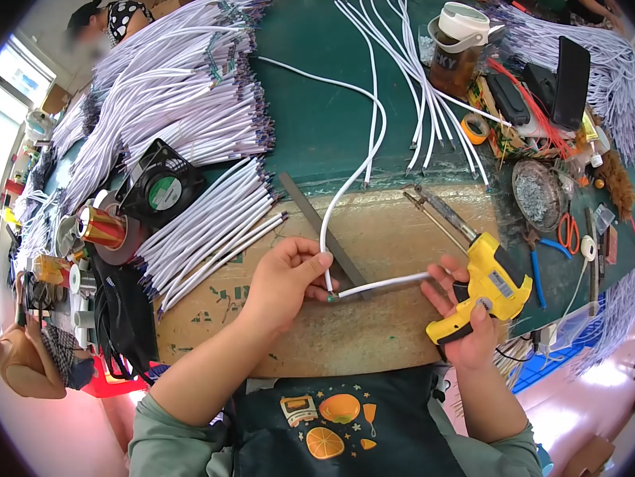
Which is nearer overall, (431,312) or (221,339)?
(221,339)

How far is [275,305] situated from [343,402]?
0.498 feet

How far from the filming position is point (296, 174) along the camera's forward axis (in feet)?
1.22

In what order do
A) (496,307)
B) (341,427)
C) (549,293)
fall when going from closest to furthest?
(496,307) < (341,427) < (549,293)

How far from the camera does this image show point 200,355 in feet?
0.79

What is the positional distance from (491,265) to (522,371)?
1082mm

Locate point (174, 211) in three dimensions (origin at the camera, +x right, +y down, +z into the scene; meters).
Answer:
(-0.244, -0.046, 0.365)

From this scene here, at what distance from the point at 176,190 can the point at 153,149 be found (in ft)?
0.26

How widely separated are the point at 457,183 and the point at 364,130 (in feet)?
0.57

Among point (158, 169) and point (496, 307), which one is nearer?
point (496, 307)

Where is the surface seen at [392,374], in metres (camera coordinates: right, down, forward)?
(0.107, 0.198, 0.303)

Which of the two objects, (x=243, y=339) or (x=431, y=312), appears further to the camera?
(x=431, y=312)

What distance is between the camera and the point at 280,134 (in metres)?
0.40

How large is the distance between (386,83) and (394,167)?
0.19m

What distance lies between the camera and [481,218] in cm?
31.9

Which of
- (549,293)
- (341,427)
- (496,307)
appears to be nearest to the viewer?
(496,307)

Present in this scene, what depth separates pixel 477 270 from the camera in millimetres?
204

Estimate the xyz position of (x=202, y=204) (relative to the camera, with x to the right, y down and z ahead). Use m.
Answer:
(-0.185, -0.054, 0.360)

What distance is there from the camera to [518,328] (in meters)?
0.28

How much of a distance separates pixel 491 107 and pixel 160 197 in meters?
0.57

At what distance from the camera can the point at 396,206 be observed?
1.121 ft

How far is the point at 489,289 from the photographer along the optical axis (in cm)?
19.6

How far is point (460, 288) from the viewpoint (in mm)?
231
